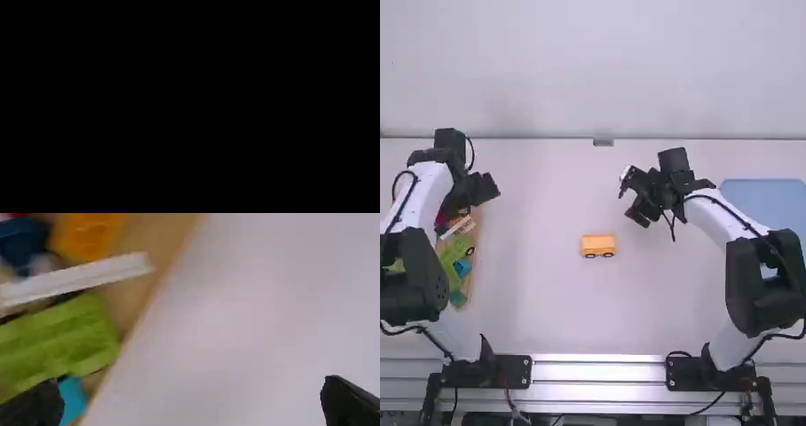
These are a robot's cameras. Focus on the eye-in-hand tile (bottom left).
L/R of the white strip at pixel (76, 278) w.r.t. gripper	left
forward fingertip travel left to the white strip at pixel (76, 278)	91 mm
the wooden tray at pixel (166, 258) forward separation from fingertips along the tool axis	130 mm
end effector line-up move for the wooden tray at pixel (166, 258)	left 20 mm; up 6 mm
